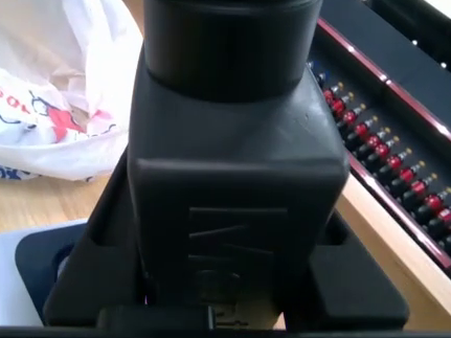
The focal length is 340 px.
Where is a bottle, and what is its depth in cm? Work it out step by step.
Pixel: (398, 186)
Edges: (391, 193), (423, 161)
Size in the image = √((423 - 391)² + (193 - 161)²) = 45 px
Actual size ≈ 22.4 cm
Depth = focal length · actual size / size in the image = 340 · 22.4 / 45 = 169.2 cm
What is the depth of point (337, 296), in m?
0.067
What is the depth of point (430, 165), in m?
1.725
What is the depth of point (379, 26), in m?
2.072
